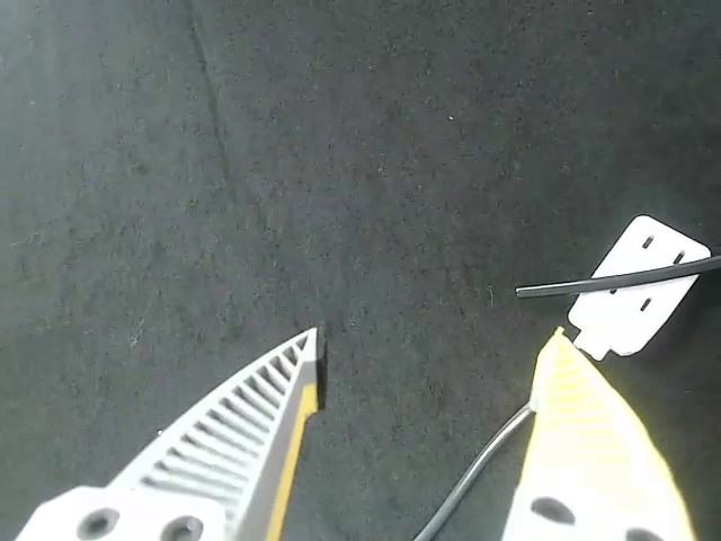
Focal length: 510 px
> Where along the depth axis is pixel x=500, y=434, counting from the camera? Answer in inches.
The depth is 8.7 in.
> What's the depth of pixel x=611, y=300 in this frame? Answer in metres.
I'd estimate 0.218 m.
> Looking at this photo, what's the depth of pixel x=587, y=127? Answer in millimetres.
Close to 240 mm.
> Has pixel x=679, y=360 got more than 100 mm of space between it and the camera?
yes
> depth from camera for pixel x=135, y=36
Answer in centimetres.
It's roughly 34.3 cm from the lens.
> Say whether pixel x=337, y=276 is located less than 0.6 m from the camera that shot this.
yes
